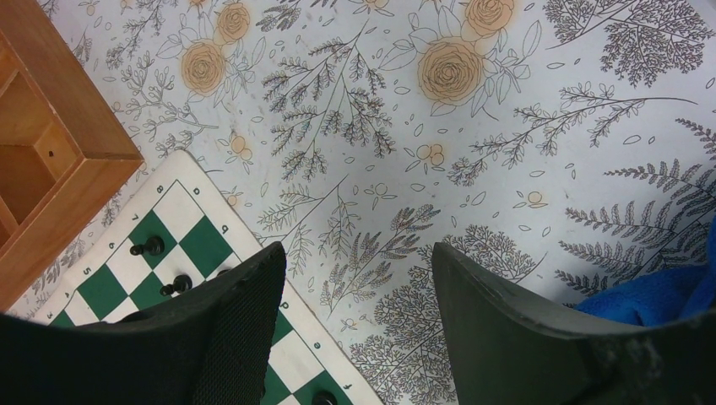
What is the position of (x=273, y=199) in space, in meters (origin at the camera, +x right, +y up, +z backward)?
(-0.064, 0.005, -0.266)

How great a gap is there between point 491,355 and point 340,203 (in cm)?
17.9

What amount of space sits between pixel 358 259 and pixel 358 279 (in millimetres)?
14

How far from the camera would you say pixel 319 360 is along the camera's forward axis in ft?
0.874

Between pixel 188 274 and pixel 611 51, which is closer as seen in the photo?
pixel 611 51

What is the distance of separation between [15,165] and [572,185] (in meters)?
0.422

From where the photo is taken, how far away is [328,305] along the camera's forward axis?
26.2cm

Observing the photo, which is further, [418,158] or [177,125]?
[177,125]

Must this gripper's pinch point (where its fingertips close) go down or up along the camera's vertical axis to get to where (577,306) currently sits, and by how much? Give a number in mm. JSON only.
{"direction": "down", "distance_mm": 35}

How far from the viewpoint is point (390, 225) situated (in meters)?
0.243

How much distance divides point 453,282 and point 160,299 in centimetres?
27.7

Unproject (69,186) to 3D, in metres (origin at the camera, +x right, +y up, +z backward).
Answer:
(-0.212, 0.015, -0.263)

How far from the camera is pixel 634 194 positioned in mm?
202

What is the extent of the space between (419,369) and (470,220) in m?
0.107

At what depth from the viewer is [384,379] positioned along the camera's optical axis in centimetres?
25.5

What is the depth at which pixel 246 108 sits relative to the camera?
266 mm

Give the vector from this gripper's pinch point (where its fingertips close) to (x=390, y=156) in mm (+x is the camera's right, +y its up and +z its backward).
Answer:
(20, 51, -90)

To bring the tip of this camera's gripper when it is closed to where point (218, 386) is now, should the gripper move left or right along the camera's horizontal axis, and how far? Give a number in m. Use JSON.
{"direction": "left", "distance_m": 0.031}

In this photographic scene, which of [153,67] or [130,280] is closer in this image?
[153,67]

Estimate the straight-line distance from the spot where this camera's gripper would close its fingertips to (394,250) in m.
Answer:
0.098

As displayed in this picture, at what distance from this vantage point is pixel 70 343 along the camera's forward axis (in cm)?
4.3

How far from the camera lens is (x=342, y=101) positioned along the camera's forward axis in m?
0.245

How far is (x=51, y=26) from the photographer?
0.307 metres

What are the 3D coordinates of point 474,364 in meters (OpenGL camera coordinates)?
(0.029, -0.041, -0.094)

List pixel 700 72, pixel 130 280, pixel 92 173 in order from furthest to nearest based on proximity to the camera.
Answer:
pixel 130 280
pixel 92 173
pixel 700 72

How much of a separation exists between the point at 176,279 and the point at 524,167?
27.0 centimetres

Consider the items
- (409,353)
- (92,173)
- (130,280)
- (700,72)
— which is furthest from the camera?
(130,280)
